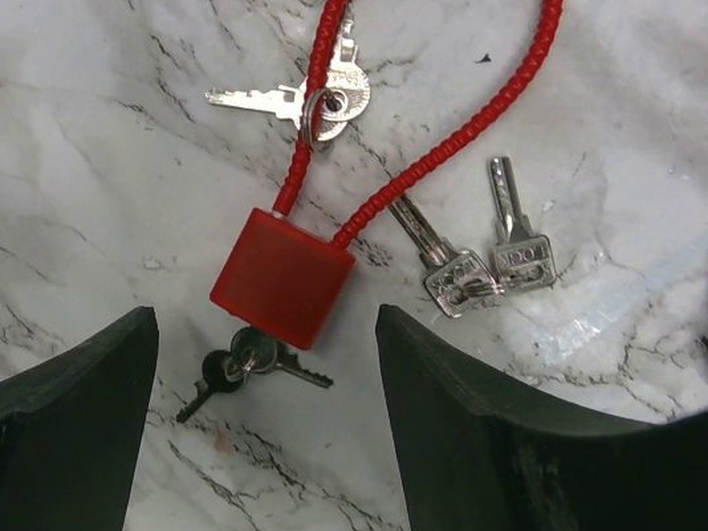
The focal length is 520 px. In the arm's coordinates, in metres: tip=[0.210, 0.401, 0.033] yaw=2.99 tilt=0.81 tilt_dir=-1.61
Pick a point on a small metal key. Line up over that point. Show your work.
Small metal key: pixel (459, 278)
Where the gripper would land: (266, 320)
Offset right in the image ~ 0.057 m
Offset up in the image ~ 0.010 m
Image right, in the arm's axes = (cos(yaw), sin(yaw)) = (cos(2.99), sin(2.99)) = (-0.989, 0.151)
Image up, in the arm's axes = (-sin(yaw), cos(yaw)) = (-0.151, -0.989)
Move = offset right * image right + offset up * image up = 0.057 * (-0.989, 0.151) + 0.010 * (-0.151, -0.989) = (-0.058, -0.001) m
New position = tip + move = (0.210, 0.401) + (-0.058, -0.001) = (0.152, 0.400) m
Distance to move = sqrt((-0.058)**2 + (-0.001)**2) = 0.058 m
Lined up to begin with (within 0.02 m)? 0.058 >= 0.02, so no
